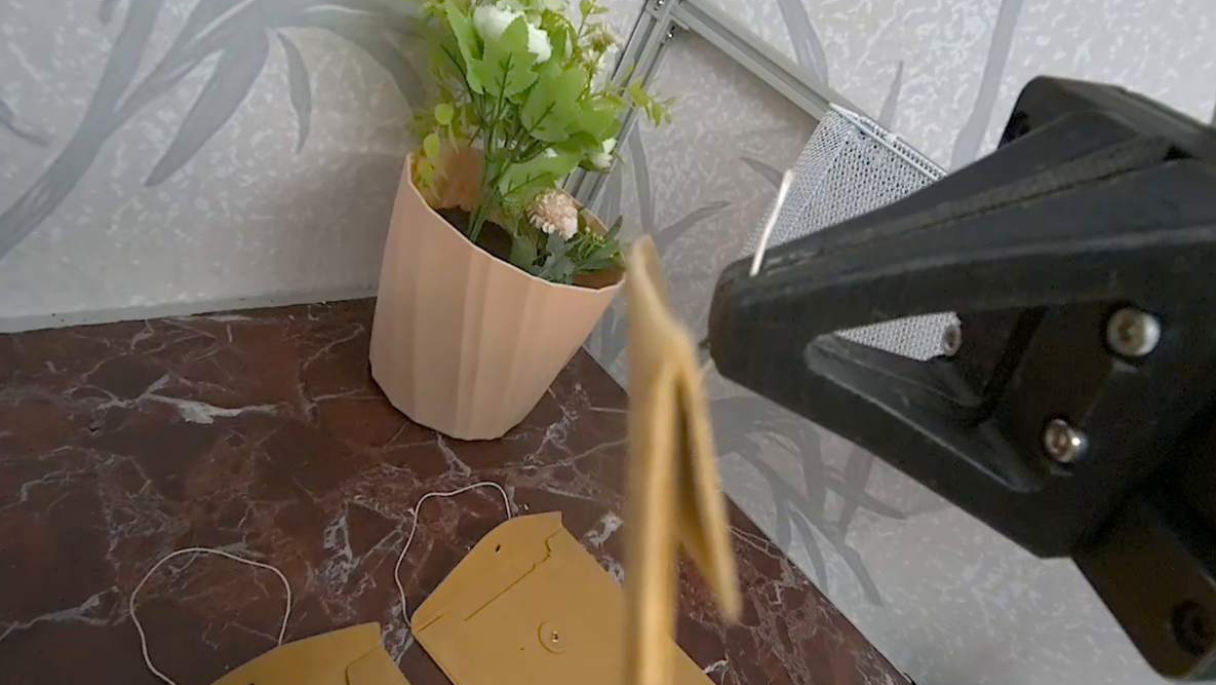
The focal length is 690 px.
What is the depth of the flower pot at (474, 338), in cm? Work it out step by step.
Physical size ≈ 16.3 cm
Edges: (381, 272), (557, 375)
Size in the image = √((557 − 381)² + (375 − 272)²) = 204 px
Distance = focal length × physical size / size in the image = 690 × 16.3 / 204 = 55.1 cm
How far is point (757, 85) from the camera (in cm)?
76.3
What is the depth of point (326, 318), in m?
0.65
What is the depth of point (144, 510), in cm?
43.4
